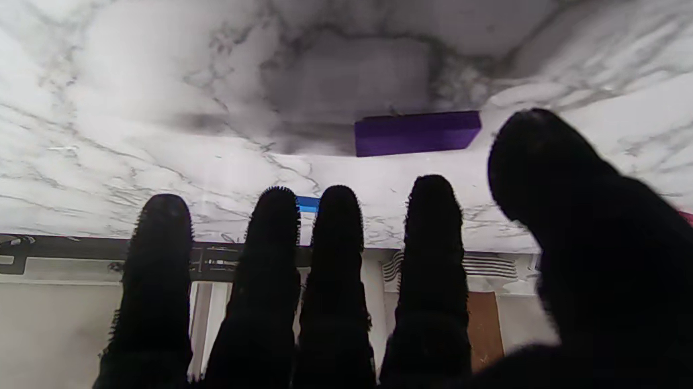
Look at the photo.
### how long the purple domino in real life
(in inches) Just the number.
1.7

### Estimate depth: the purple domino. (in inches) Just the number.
5.1

